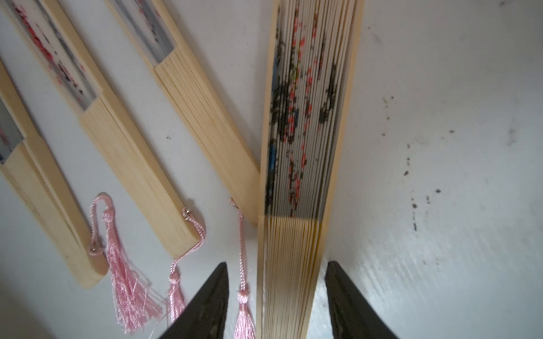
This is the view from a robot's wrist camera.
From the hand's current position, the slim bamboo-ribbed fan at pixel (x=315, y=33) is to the right.
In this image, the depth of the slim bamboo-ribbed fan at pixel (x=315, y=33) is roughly 9 cm.
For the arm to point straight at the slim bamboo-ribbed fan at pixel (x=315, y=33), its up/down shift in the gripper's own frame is 10 cm up.
